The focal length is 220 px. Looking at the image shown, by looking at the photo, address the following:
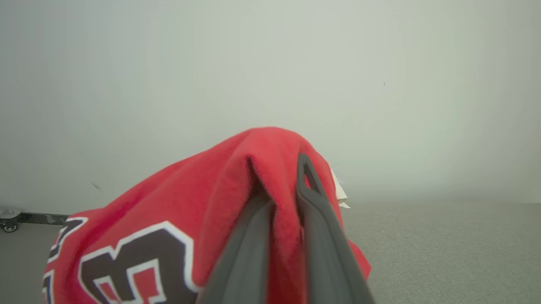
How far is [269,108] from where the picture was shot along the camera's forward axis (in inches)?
25.80

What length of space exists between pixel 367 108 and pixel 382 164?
20.8 cm

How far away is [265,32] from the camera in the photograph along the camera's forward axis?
576mm

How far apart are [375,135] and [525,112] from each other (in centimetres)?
49.7

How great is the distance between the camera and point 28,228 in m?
0.768

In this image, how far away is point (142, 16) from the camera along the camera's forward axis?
559 millimetres

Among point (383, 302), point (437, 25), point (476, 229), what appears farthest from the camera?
point (437, 25)

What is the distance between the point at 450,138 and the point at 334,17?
530 millimetres

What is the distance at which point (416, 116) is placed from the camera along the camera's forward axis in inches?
26.37

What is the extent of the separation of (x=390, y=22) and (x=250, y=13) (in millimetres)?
340

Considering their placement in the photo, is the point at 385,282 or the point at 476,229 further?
the point at 476,229

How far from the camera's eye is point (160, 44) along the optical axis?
1.922 feet

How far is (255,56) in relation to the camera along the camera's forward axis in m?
0.599

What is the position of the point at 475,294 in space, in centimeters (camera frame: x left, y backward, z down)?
(-30.9, -29.9, 21.4)

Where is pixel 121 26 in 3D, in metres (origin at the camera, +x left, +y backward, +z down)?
(0.358, -0.567, -0.303)

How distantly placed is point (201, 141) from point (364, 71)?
1.649 feet

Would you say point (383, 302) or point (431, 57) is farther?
point (431, 57)

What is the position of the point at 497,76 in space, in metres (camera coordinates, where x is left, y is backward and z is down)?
(-0.654, -0.622, -0.219)

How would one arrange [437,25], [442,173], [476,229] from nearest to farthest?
1. [476,229]
2. [437,25]
3. [442,173]

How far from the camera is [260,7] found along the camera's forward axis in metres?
0.555

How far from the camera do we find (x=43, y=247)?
713mm

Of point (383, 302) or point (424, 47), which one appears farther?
point (424, 47)

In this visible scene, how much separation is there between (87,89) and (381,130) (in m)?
0.847
